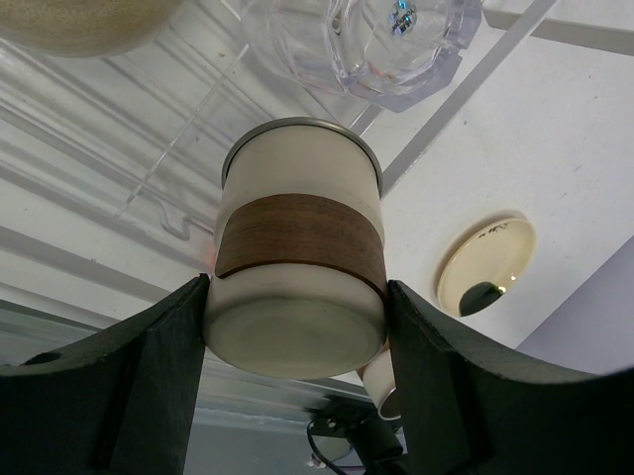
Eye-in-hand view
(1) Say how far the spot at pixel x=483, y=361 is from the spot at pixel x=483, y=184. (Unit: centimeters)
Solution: ~38.7 centimeters
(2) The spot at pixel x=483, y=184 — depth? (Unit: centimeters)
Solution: ~42.0 centimeters
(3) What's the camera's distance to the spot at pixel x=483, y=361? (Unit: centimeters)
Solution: ~7.3 centimeters
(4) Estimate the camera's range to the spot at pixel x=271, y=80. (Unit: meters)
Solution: ~0.266 meters
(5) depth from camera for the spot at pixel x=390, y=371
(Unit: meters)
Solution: ~0.421 meters
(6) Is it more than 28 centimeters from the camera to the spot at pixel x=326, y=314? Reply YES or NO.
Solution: NO
